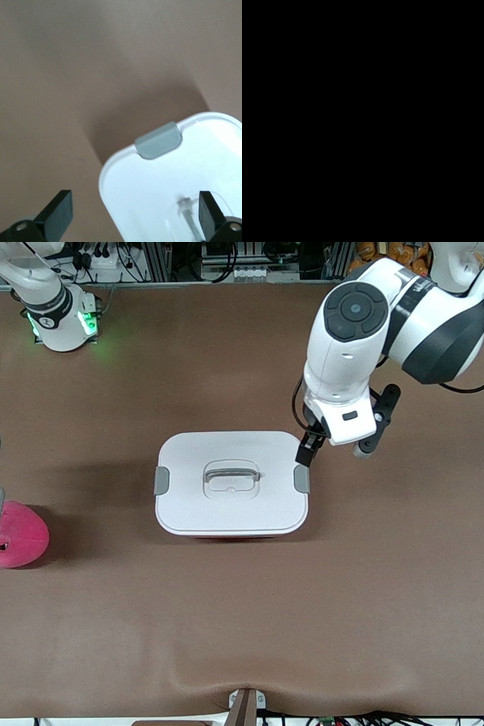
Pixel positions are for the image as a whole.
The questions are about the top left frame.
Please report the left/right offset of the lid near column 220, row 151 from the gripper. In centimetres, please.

10.9 cm right

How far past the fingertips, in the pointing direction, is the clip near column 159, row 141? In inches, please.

5.4 in

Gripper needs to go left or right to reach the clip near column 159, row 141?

right

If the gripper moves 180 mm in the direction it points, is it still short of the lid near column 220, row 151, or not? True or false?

false

